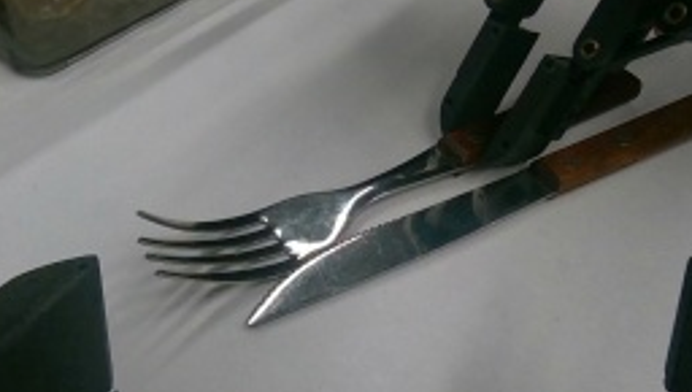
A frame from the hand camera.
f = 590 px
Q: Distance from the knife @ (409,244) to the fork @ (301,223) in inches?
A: approx. 1.3 inches
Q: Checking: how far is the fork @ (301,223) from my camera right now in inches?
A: approx. 6.9 inches
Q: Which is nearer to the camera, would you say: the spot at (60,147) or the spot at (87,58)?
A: the spot at (60,147)
